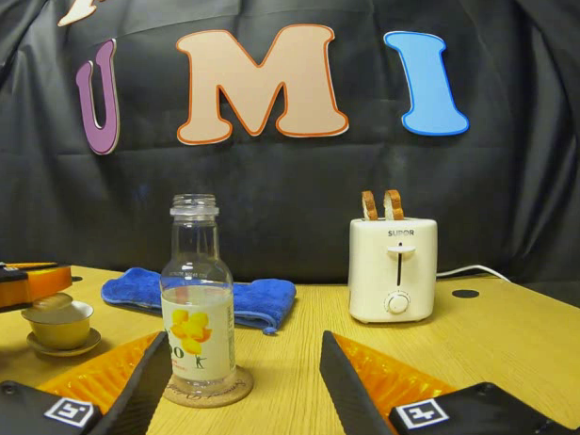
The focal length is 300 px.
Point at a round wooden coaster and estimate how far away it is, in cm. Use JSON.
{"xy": [196, 401], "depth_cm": 23.8}
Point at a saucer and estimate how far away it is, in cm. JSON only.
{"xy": [95, 335], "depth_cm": 33.8}
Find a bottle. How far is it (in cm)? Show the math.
Location: (196, 277)
Opposite edges: (162, 297), (232, 294)
Size in pixels = sqrt((232 - 162)**2 + (297 - 294)**2) = 70 px
True size ~ 6.4 cm
Depth = focal length * true size / size in pixels = 300 * 6.4 / 70 = 27.4 cm
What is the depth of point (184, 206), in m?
0.267
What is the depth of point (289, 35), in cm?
65.3
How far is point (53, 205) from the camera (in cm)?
82.3
